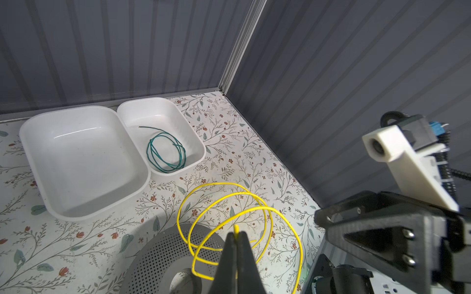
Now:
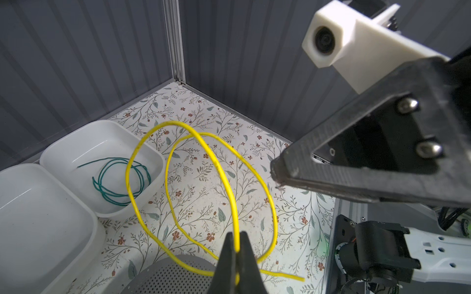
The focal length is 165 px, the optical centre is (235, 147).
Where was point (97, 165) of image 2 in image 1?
[150, 131]
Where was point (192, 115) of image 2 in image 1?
[227, 124]
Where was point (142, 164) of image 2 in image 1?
[182, 146]
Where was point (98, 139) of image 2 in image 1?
[155, 111]
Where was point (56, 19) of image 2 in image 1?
[172, 19]
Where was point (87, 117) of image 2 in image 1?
[148, 90]
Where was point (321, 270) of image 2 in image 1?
[298, 291]
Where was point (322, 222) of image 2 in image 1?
[307, 253]
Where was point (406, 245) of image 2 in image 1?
[373, 287]
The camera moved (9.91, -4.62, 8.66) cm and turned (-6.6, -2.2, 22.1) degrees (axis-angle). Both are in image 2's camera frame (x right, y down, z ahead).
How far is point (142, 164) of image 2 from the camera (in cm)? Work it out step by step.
In image 1: (182, 146)
Lens distortion: small
Without the rotation = (182, 146) rotated by (6.6, 2.2, -22.1) degrees = (189, 146)
Shift in x = 189 − 142 = 47 px
Pixels from centre = 189 − 235 = -46 px
Depth = (focal length × move right − pixels from centre × move ahead) / shift = (165 × 9.91 − (-46) × 8.66) / 47 = (1635.15 − (-398.36)) / 47 = 2033.51 / 47 = 43.3 cm
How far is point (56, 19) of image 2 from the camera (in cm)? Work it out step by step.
In image 1: (172, 19)
Lens distortion: small, but non-square pixels can throw off triangulation
Depth ≈ 36.1 cm
